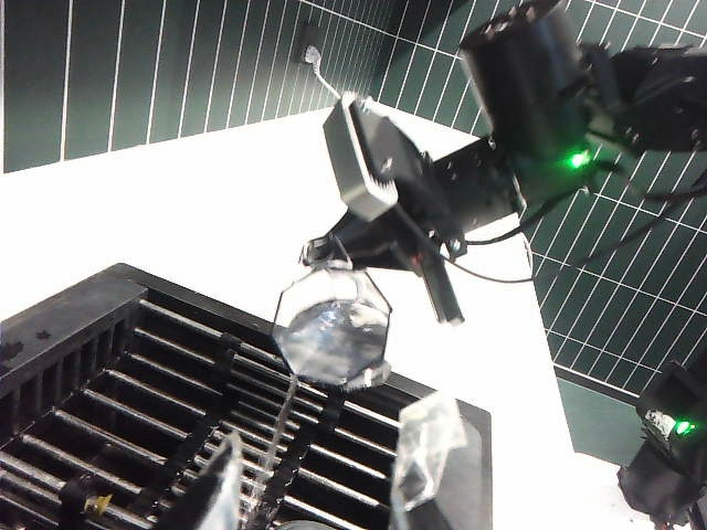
Nearer to camera: the point at (672,325), or the point at (261,396)? Tell me briefly. The point at (261,396).
Guess how far the point at (562,375) is from the lens. (in cm) Tell me briefly. Somewhere near 226.4 centimeters.
Tell me if the point at (270,488) is beyond 20 centimeters from the camera. yep
The point at (271,485) is it farther from camera than the point at (248,409)? nope
